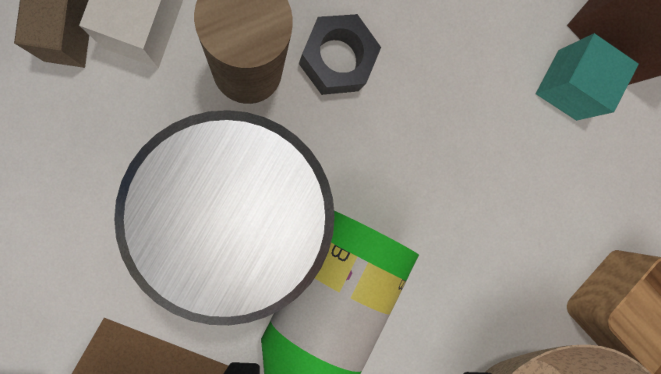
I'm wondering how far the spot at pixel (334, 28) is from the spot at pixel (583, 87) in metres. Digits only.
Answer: 0.14
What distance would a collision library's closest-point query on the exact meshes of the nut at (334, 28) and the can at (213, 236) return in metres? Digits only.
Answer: 0.04
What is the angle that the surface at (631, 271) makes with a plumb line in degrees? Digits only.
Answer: 0
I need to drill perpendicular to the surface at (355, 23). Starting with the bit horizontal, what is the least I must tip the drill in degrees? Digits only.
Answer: 90
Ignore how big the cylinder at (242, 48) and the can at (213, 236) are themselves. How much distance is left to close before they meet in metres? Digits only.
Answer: 0.02
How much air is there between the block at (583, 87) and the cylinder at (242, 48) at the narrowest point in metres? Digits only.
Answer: 0.16
